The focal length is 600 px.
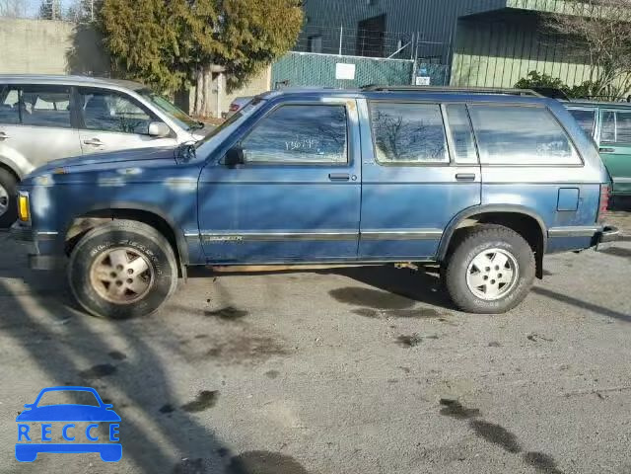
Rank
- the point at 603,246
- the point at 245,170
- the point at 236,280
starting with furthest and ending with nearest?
the point at 603,246
the point at 236,280
the point at 245,170

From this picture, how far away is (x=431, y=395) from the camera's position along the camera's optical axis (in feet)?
12.6

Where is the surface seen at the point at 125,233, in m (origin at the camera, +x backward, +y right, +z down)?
(-4.66, -1.47, -0.03)

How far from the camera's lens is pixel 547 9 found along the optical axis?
1888 cm

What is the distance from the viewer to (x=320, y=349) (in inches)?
175

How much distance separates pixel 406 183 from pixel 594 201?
65.3 inches

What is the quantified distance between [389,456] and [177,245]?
7.90ft

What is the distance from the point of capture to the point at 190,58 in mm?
17297

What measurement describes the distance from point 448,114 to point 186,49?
1352 centimetres

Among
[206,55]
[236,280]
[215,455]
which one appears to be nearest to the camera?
[215,455]

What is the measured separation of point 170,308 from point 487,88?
336cm

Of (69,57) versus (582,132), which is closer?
(582,132)

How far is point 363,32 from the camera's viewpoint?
29.2 metres

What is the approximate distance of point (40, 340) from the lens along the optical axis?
443cm

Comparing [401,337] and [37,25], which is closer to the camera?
[401,337]

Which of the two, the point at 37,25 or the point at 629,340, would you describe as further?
the point at 37,25

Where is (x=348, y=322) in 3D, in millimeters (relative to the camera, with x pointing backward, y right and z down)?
(-4984, 273, 705)

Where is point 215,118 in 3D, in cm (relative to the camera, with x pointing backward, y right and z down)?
(-1862, -309, -367)

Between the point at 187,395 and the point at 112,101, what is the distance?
191 inches

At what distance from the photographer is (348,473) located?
3006 millimetres

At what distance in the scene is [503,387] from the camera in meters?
3.96

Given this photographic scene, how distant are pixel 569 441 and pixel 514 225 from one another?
2367mm

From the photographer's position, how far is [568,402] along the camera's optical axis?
12.5 feet
